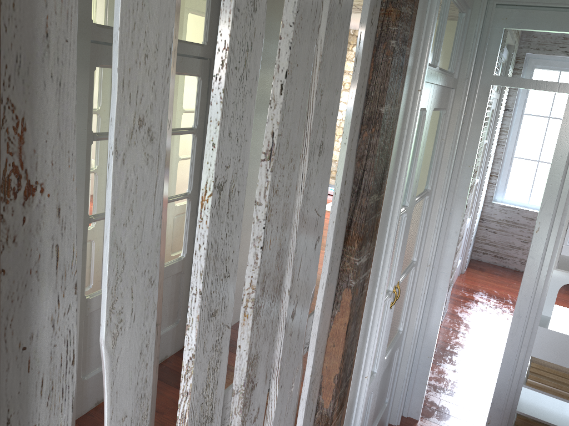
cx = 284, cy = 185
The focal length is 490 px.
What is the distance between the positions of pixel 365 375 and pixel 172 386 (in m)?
1.77

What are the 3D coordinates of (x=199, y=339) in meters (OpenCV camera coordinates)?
(-0.14, 0.26, 0.83)

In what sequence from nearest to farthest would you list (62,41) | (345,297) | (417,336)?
(62,41) < (345,297) < (417,336)

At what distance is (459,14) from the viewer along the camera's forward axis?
7.92 ft

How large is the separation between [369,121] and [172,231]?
3.57m

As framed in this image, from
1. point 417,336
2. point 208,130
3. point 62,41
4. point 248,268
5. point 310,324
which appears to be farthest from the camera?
point 417,336

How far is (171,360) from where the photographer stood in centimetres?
345

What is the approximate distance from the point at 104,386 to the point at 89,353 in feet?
7.87

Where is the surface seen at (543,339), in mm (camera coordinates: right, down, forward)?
(1452, 866, 2757)

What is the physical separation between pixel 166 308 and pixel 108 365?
2.84 m

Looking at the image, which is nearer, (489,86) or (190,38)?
(489,86)

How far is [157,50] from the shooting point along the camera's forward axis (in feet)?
1.95

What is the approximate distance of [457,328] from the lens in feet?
14.7

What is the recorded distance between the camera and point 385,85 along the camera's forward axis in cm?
135

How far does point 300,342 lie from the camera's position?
129 centimetres

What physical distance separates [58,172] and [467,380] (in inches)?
152

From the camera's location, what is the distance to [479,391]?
11.7 feet

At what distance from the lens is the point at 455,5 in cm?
227

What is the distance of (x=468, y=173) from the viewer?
2.81 meters

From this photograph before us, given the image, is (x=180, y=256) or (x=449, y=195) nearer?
(x=449, y=195)

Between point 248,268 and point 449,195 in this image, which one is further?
point 449,195

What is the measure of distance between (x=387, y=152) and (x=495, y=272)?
5.30 metres

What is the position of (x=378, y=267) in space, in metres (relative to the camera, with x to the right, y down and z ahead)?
(0.33, 0.28, 1.72)
